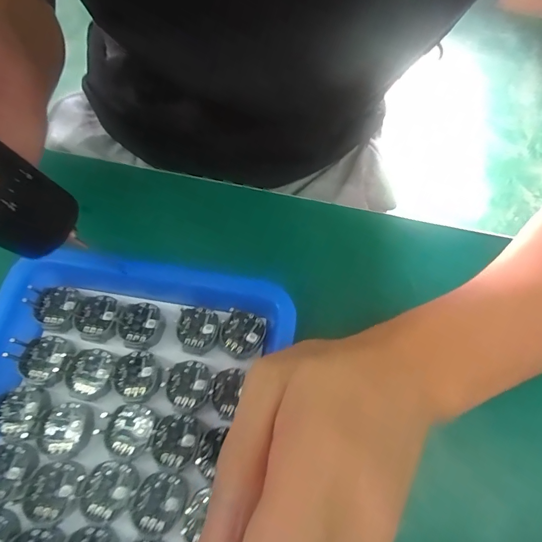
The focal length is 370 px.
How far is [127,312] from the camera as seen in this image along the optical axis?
22.3 cm

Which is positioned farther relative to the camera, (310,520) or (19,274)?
(19,274)

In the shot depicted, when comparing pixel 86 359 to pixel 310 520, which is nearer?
pixel 310 520

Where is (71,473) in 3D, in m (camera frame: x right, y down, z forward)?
(-0.103, 0.104, 0.190)

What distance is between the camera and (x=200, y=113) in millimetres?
315

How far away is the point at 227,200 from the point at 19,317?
0.548 ft

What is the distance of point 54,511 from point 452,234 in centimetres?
29.2

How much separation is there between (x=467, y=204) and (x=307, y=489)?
1.354m

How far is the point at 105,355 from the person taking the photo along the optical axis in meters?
0.213

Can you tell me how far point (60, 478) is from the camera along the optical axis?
18.9cm

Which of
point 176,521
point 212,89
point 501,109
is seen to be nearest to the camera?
point 176,521

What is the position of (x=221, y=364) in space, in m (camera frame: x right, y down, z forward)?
(-0.029, 0.054, 0.213)

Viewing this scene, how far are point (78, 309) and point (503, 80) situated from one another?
5.759 ft

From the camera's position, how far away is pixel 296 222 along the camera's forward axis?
30.4 cm

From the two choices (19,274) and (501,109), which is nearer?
(19,274)

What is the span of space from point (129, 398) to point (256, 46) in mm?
275

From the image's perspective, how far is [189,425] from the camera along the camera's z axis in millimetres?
198

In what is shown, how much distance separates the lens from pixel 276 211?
0.307m

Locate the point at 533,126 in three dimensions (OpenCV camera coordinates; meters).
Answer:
(0.938, -0.516, 1.312)

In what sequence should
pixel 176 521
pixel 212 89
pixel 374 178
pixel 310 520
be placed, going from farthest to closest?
pixel 374 178
pixel 212 89
pixel 176 521
pixel 310 520

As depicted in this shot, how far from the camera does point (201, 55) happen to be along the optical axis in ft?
0.942

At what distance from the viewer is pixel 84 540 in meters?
0.178

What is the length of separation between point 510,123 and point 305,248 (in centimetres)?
143.7
